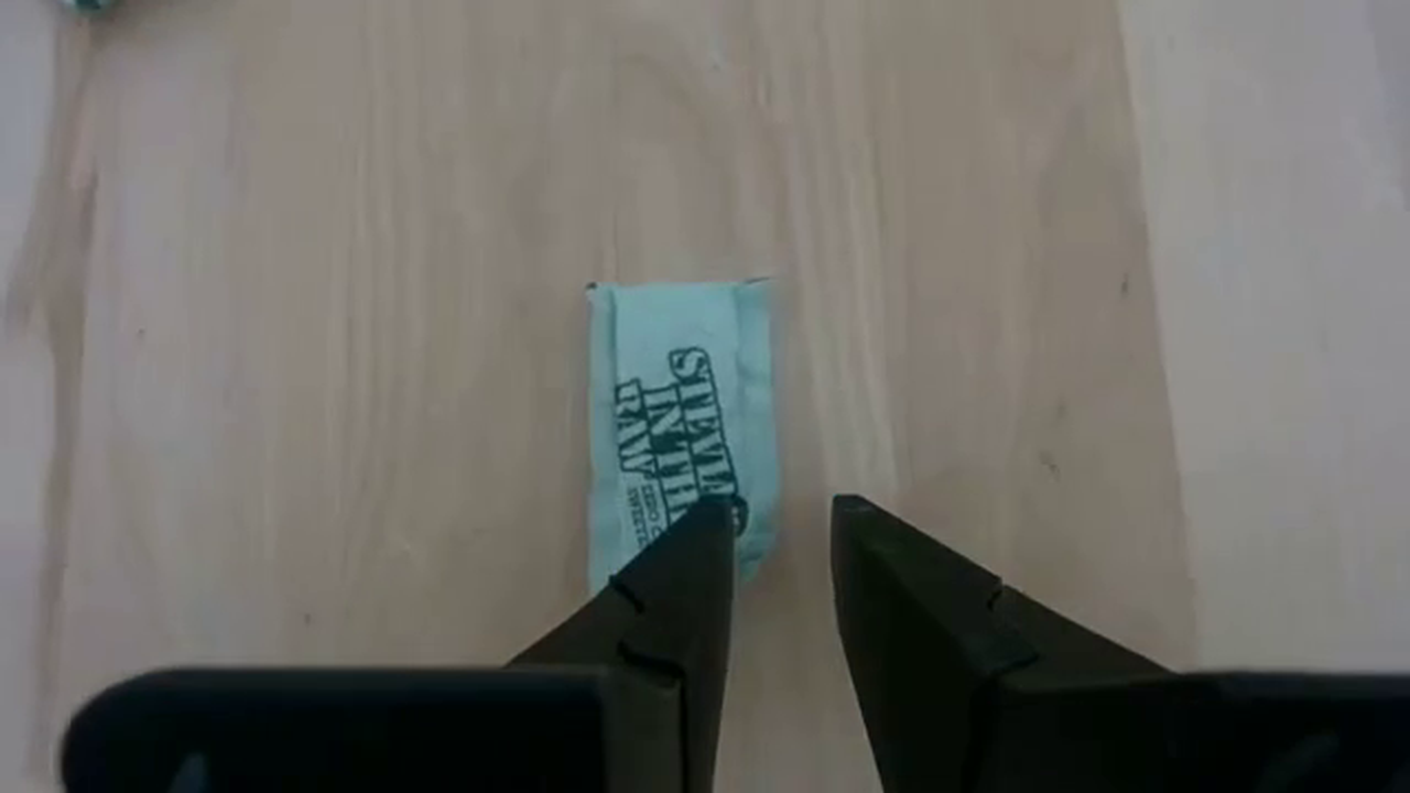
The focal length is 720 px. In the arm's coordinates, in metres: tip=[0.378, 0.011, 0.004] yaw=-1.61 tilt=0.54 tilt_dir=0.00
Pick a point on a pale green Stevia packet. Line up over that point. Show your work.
Pale green Stevia packet: pixel (677, 419)
Going straight down, the gripper lands at: (775, 523)
Gap right in the image ≈ -0.017 m
Gap up in the image ≈ 0.017 m
Image right, in the arm's axes = (cos(yaw), sin(yaw)) = (cos(-1.61), sin(-1.61)) = (-0.039, -0.999)
Image up, in the arm's axes = (-sin(yaw), cos(yaw)) = (0.999, -0.039)
Move = gap right × image right + gap up × image up = -0.017 × (-0.039, -0.999) + 0.017 × (0.999, -0.039) = (0.018, 0.016) m
Goal = tip + move = (0.378, 0.011) + (0.018, 0.016) = (0.396, 0.027) m
Length of the move = √(0.018² + 0.016²) = 0.024 m
Lined up to begin with (within 0.02 m)? 0.024 ≥ 0.02, so no
